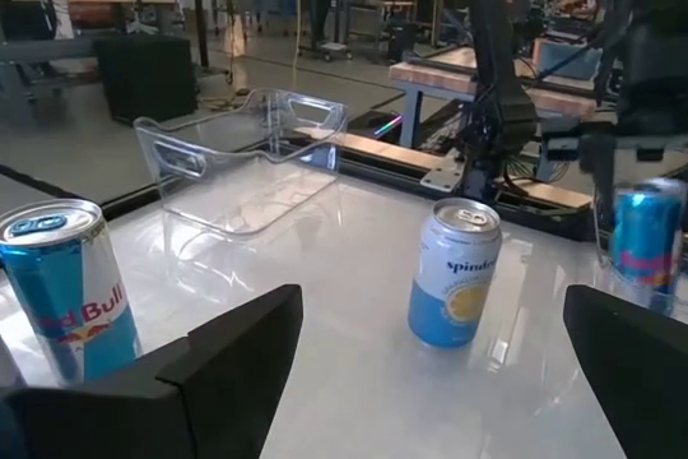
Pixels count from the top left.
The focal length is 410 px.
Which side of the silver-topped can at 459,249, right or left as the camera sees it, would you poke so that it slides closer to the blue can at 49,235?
right
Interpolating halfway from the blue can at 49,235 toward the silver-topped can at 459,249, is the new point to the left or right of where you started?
right
